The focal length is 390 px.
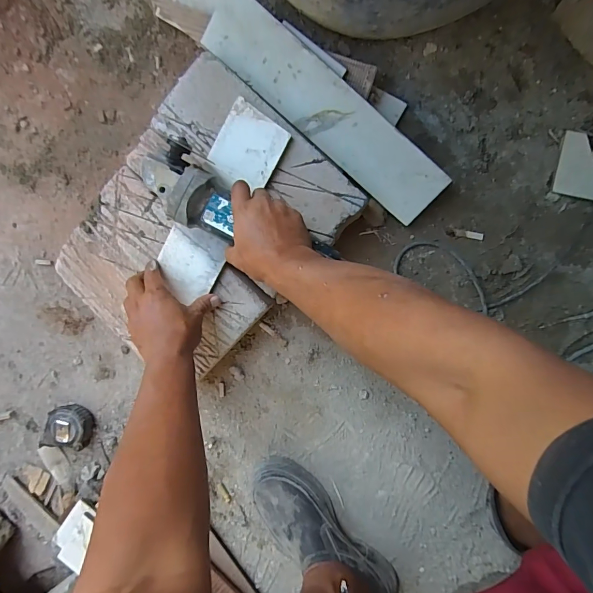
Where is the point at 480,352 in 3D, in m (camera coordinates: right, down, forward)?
(0.114, 0.034, 0.236)

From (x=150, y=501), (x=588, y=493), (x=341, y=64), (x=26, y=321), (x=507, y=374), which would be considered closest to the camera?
(x=588, y=493)

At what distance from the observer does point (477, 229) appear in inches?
22.46

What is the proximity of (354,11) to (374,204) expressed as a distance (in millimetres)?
245

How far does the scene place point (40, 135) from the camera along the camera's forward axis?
2.121 feet

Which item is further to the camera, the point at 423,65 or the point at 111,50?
the point at 111,50

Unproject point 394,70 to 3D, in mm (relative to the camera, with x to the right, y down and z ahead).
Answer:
(142, -328, 549)

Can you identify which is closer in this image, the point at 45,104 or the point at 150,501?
the point at 150,501

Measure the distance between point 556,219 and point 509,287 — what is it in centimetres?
11.8

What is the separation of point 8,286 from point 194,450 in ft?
1.743

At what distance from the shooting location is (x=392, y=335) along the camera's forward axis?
288mm

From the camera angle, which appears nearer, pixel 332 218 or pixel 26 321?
pixel 332 218

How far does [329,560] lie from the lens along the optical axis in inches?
21.18

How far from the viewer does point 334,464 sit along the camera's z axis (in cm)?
62.8

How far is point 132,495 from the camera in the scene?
0.311 meters

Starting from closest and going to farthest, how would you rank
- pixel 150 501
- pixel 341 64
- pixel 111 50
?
pixel 150 501 < pixel 341 64 < pixel 111 50

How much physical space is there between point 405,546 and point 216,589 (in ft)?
1.022

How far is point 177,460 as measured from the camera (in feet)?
1.130

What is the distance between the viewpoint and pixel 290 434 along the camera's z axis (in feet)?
2.101

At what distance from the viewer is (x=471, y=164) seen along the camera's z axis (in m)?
0.565

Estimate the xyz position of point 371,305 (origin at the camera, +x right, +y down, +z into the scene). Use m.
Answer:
(0.060, 0.007, 0.306)

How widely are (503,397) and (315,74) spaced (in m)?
0.482

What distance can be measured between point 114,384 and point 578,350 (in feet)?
2.428
